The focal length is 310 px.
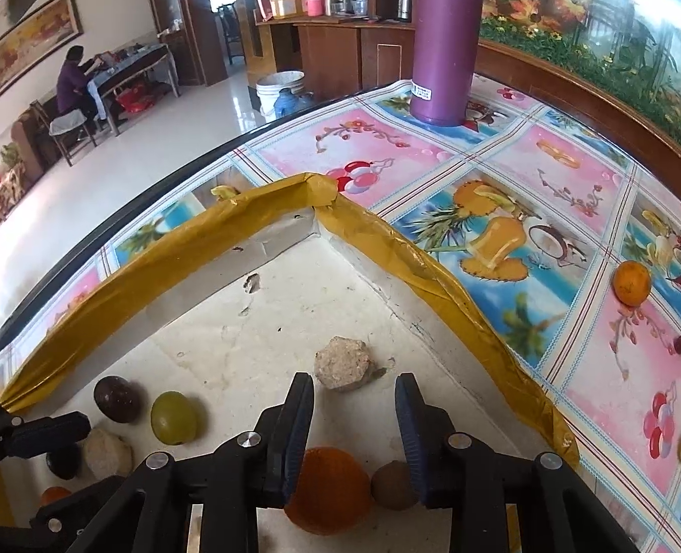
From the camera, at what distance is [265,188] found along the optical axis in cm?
15.0

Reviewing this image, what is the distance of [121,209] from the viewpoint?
9.23 inches

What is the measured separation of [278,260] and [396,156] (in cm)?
14.2

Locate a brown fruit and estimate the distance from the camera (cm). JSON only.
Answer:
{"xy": [394, 484], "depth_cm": 9.3}

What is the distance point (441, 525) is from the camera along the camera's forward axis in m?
0.094

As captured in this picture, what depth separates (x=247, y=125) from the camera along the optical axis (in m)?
1.989

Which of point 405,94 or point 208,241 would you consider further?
point 405,94

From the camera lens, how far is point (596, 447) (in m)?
0.101

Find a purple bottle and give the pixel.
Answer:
[447, 41]

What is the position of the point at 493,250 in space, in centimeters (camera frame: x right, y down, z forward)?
(9.8, -1.8, 18.2)

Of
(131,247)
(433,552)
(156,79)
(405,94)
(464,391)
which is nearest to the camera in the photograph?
(433,552)

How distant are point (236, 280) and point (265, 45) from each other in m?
2.067

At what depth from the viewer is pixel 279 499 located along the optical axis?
0.059 meters

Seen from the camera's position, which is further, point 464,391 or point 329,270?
point 329,270

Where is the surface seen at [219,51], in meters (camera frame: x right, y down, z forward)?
(-1.408, -2.631, 2.686)

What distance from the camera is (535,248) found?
0.182m

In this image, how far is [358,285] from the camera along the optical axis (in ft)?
0.535

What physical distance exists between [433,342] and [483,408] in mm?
39

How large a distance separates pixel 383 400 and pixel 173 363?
112mm
